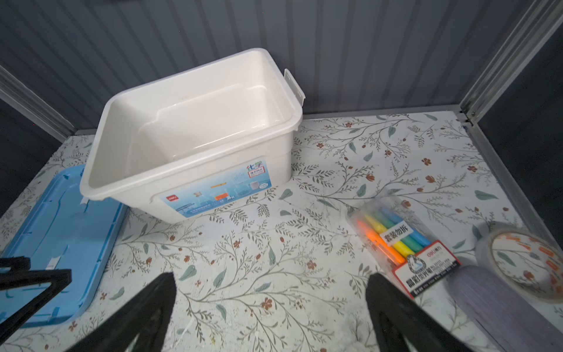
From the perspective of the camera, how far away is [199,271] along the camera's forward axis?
0.353 meters

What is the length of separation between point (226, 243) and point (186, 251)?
78mm

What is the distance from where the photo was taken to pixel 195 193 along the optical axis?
337 mm

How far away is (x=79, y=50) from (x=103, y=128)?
0.962 ft

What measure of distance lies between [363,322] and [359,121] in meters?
0.386

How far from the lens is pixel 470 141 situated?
0.407m

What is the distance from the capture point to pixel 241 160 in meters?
0.307

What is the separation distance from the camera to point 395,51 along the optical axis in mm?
412

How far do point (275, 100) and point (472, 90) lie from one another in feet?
1.547

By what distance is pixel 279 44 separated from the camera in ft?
1.381

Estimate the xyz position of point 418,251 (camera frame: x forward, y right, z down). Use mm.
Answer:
(301, 226, 115)

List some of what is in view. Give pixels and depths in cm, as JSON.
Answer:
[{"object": "marker pack", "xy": [396, 240], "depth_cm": 31.2}]

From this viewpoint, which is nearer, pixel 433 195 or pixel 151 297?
pixel 151 297

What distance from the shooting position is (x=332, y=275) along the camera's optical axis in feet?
1.038

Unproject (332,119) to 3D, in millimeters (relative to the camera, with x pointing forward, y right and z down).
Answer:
(503, 156, -123)

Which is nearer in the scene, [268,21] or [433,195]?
[433,195]

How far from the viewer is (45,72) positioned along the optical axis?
0.518 meters
